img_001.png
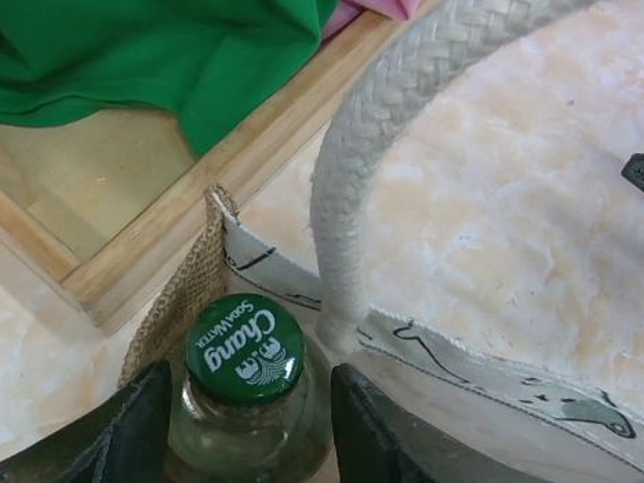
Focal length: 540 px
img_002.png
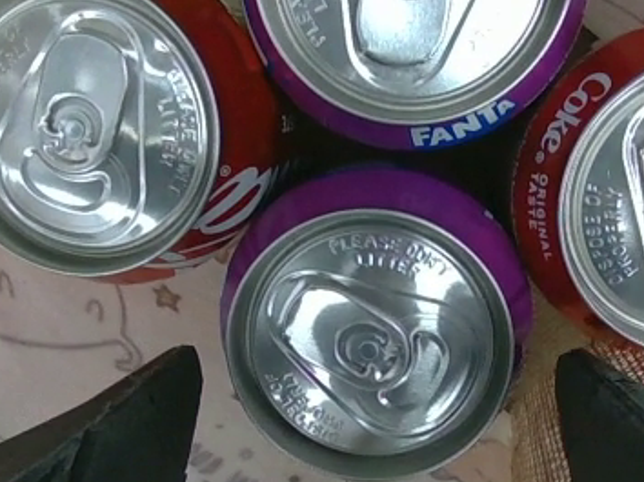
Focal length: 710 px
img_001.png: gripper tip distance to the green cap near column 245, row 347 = 3.0 cm
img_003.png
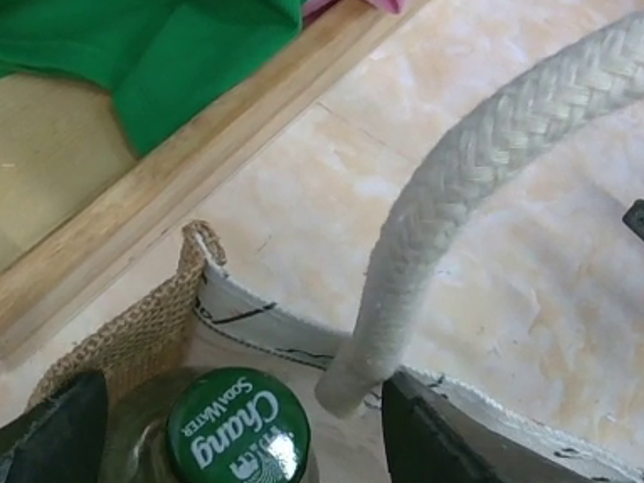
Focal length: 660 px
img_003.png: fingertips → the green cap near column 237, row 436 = 3.5 cm
